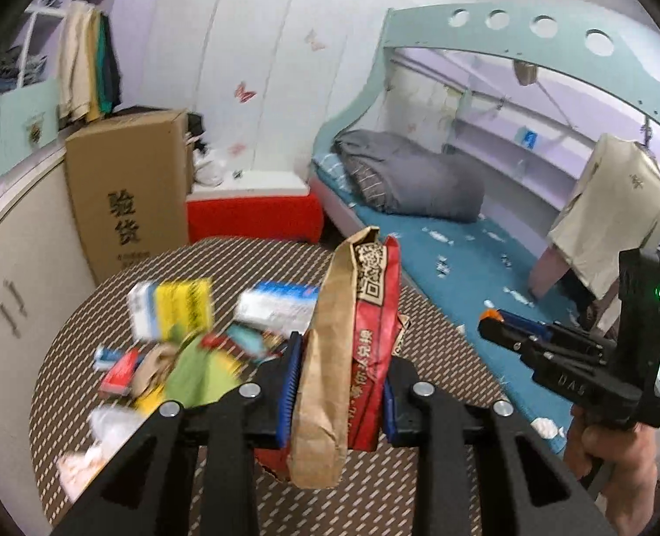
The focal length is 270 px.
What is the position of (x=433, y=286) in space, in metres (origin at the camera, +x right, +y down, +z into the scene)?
(0.372, 0.066, 0.920)

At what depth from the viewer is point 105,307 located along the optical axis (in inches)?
9.93

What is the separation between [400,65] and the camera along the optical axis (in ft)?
4.600

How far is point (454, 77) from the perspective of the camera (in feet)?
4.963

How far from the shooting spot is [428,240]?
1.210 m

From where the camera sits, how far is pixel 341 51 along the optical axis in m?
1.241

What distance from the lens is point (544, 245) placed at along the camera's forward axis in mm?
1371

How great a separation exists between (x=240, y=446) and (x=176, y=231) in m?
1.043

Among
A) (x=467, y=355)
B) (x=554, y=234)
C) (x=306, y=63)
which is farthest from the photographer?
(x=306, y=63)

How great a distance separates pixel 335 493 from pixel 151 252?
1.040m

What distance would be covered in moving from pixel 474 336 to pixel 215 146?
1.591 meters

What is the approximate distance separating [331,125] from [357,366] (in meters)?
1.740

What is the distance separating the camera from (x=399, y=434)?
6.0cm

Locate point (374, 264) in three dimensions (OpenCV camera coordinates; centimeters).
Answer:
(1.7, -0.2, 10.3)

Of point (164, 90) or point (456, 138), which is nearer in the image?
point (164, 90)

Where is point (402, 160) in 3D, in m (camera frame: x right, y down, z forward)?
(0.389, -0.584, 1.335)

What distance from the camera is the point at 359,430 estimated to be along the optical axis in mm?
79

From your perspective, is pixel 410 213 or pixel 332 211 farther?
pixel 332 211

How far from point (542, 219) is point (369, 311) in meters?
1.912

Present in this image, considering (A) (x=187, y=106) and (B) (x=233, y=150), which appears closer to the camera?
(A) (x=187, y=106)

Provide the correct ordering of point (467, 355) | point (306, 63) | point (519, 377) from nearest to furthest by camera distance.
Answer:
1. point (467, 355)
2. point (519, 377)
3. point (306, 63)

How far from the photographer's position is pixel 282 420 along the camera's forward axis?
0.065m

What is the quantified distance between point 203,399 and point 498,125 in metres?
2.231
